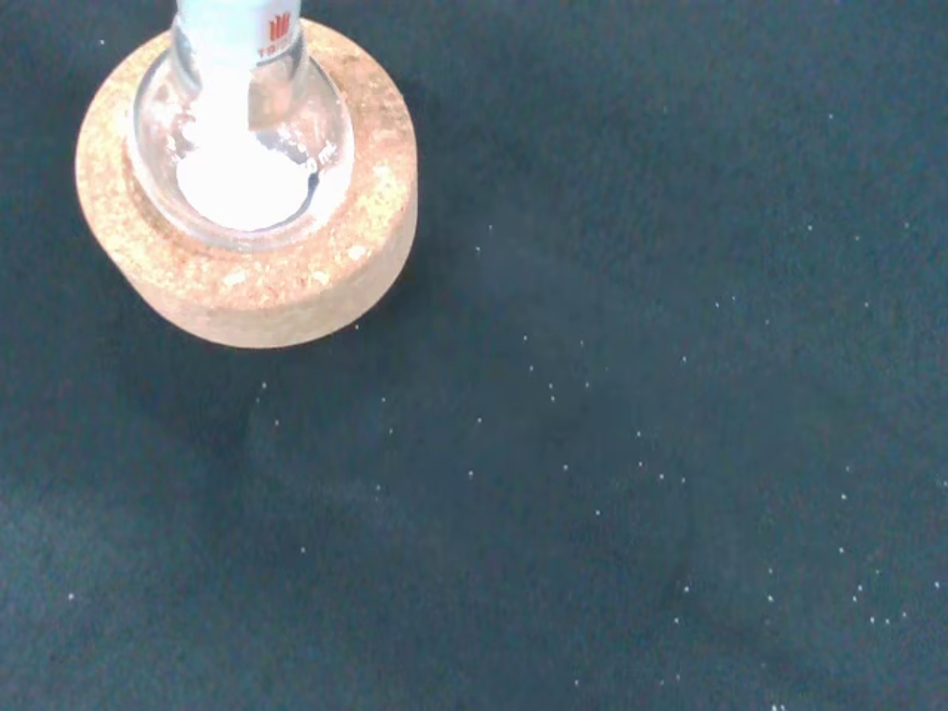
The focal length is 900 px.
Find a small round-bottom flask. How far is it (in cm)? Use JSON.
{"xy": [242, 151], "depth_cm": 19.6}
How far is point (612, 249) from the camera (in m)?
0.242
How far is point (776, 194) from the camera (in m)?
0.250
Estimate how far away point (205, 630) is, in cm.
20.6
